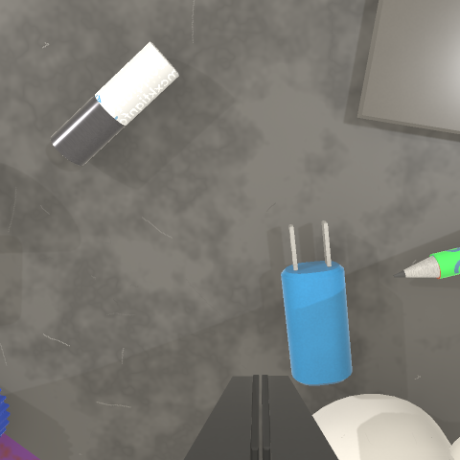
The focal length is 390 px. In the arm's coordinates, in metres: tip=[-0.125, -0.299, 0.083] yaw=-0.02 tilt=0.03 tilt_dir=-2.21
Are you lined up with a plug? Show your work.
Plug: at (316, 318)
Spot straight below the gripper: (262, 327)
Gap right in the image ≈ 0.021 m
Gap up in the image ≈ 0.011 m
Image right, in the arm's axes = (cos(yaw), sin(yaw)) = (cos(-0.02), sin(-0.02)) = (1.000, -0.020)
Image up, in the arm's axes = (-sin(yaw), cos(yaw)) = (0.020, 1.000)
Move = gap right × image right + gap up × image up = 0.021 × (1.000, -0.020) + 0.011 × (0.020, 1.000) = (0.021, 0.011) m
Goal = tip + move = (-0.125, -0.299) + (0.021, 0.011) = (-0.104, -0.288) m
Distance to move = √(0.021² + 0.011²) = 0.024 m
Lined up (within 0.02 m)? 0.024 ≥ 0.02, so no
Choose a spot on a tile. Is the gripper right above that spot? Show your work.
Tile: at (448, 64)
Spot straight below the gripper: (262, 327)
Gap right in the image ≈ 0.067 m
Gap up in the image ≈ 0.103 m
Image right, in the arm's axes = (cos(yaw), sin(yaw)) = (cos(-0.02), sin(-0.02)) = (1.000, -0.020)
Image up, in the arm's axes = (-sin(yaw), cos(yaw)) = (0.020, 1.000)
Move = gap right × image right + gap up × image up = 0.067 × (1.000, -0.020) + 0.103 × (0.020, 1.000) = (0.069, 0.102) m
Goal = tip + move = (-0.125, -0.299) + (0.069, 0.102) = (-0.056, -0.197) m
Distance to move = √(0.069² + 0.102²) = 0.123 m
Lined up (within 0.02 m)? 0.123 ≥ 0.02, so no
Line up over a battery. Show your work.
Battery: at (114, 105)
Spot straight below the gripper: (262, 327)
Gap right in the image ≈ -0.051 m
Gap up in the image ≈ 0.087 m
Image right, in the arm's axes = (cos(yaw), sin(yaw)) = (cos(-0.02), sin(-0.02)) = (1.000, -0.020)
Image up, in the arm's axes = (-sin(yaw), cos(yaw)) = (0.020, 1.000)
Move = gap right × image right + gap up × image up = -0.051 × (1.000, -0.020) + 0.087 × (0.020, 1.000) = (-0.049, 0.088) m
Goal = tip + move = (-0.125, -0.299) + (-0.049, 0.088) = (-0.174, -0.211) m
Distance to move = √((-0.049)² + 0.088²) = 0.101 m
Lined up before the move (within 0.02 m)? 0.101 ≥ 0.02, so no
